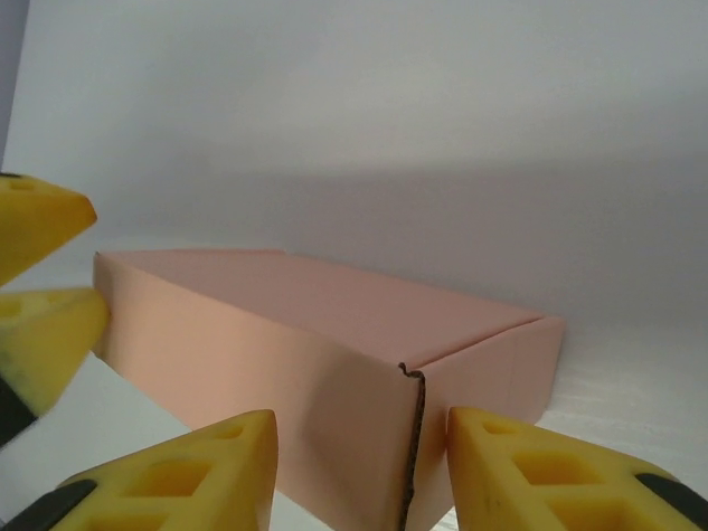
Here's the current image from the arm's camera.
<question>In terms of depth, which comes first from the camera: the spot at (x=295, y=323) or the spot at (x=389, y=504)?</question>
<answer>The spot at (x=389, y=504)</answer>
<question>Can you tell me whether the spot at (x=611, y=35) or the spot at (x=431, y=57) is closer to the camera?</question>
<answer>The spot at (x=611, y=35)</answer>
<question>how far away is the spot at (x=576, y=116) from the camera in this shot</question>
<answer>About 0.174 m</answer>
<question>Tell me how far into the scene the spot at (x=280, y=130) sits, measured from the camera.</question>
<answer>About 0.274 m</answer>
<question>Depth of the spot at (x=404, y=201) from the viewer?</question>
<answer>About 0.215 m</answer>
